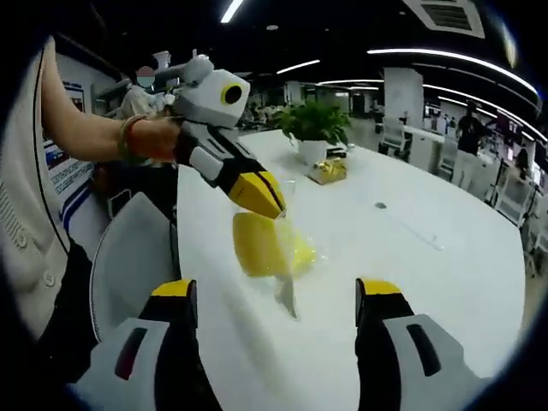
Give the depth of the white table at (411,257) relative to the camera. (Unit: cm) 32.6 cm
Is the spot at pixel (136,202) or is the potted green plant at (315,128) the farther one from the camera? The potted green plant at (315,128)
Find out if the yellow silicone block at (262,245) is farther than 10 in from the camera No
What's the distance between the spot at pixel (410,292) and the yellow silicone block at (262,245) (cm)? 32.6 cm
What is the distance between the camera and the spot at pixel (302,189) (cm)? 66.3 cm
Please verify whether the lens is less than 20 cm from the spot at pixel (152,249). No
